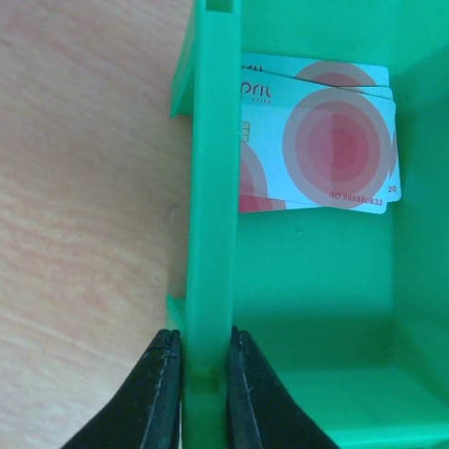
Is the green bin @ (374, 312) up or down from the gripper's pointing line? down
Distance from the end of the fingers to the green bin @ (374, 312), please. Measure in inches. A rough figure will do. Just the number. 5
